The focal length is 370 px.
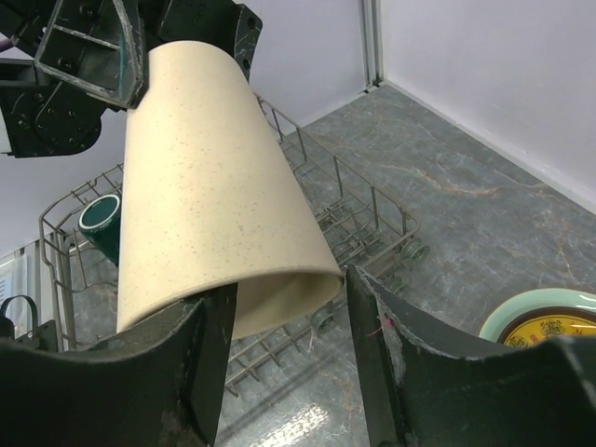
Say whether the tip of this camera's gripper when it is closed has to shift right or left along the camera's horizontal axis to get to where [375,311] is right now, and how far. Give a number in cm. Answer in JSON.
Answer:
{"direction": "right", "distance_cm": 2.3}

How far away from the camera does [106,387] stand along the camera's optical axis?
4.9cm

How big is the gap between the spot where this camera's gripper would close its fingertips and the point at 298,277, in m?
0.012

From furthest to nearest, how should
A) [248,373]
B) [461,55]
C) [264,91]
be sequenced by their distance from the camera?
[264,91] → [461,55] → [248,373]

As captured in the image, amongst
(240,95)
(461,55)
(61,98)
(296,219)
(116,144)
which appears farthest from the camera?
(116,144)

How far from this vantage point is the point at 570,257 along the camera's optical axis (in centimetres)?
44.5

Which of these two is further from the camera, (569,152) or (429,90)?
(429,90)

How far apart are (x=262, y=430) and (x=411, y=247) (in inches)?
10.29

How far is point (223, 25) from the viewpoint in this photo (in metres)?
0.252

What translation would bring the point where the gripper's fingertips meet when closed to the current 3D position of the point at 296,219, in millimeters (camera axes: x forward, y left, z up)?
(-18, -2, 22)

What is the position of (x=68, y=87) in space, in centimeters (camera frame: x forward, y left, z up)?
(26.7, 16.9, 10.2)

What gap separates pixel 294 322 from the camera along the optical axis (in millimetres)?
473

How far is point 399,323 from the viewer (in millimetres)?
86

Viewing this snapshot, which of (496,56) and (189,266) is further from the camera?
(496,56)

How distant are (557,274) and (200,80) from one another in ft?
1.542

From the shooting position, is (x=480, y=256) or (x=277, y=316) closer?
(x=277, y=316)

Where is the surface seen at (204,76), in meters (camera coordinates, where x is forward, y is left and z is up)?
(0.159, 0.040, 0.065)

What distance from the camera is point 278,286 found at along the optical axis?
166 millimetres

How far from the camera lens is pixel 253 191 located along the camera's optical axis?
0.420 feet

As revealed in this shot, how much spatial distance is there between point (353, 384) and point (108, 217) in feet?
1.371

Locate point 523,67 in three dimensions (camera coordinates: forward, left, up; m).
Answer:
(0.494, -0.312, 0.215)

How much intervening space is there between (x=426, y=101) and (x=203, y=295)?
693mm

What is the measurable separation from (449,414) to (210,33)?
0.263m

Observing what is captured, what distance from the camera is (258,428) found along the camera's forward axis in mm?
405

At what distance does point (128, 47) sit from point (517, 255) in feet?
1.579

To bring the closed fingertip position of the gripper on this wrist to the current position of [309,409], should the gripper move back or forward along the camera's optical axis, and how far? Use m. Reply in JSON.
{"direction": "forward", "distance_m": 0.256}

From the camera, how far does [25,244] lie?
0.689 m
